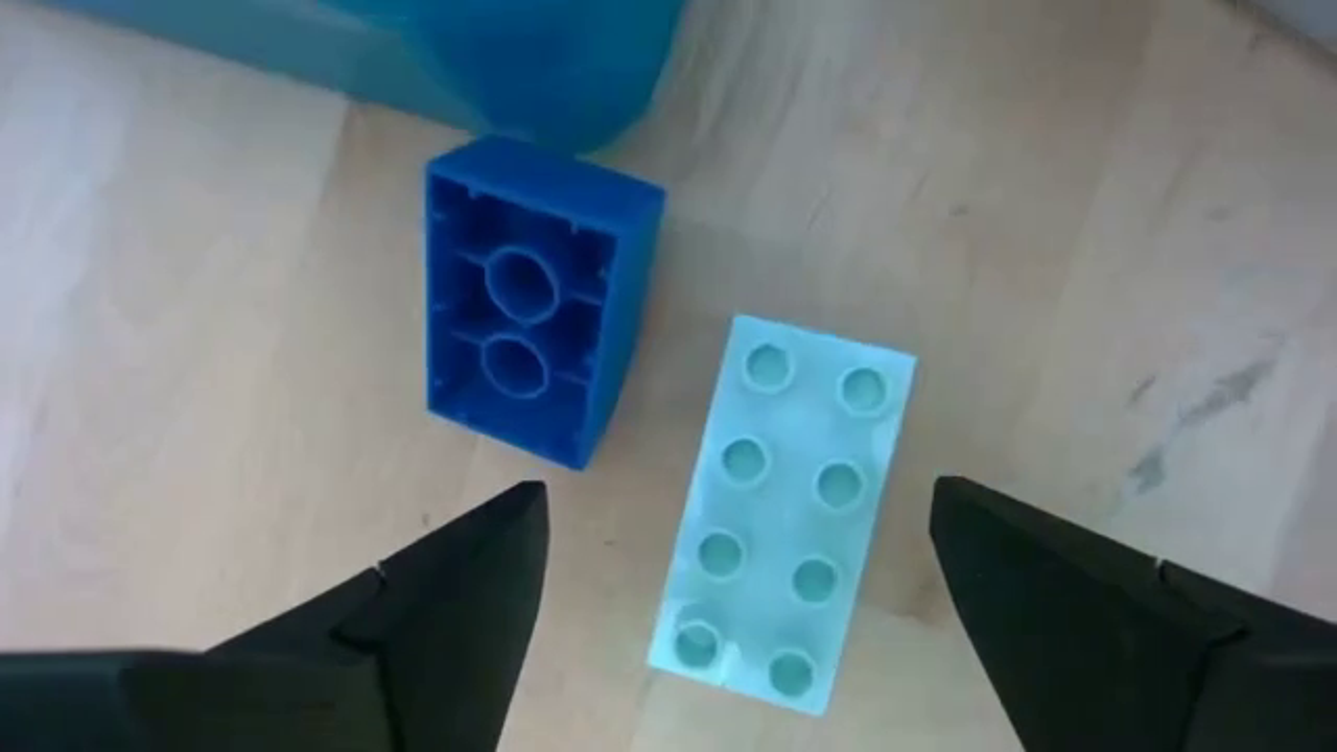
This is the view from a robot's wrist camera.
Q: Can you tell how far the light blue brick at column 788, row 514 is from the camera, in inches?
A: I'd estimate 4.4 in.
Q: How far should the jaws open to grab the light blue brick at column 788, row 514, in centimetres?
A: My estimate is 3.1 cm.
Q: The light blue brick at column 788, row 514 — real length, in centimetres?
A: 6.1 cm.
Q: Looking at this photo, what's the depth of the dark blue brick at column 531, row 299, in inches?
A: The camera is 4.3 in from the dark blue brick at column 531, row 299.
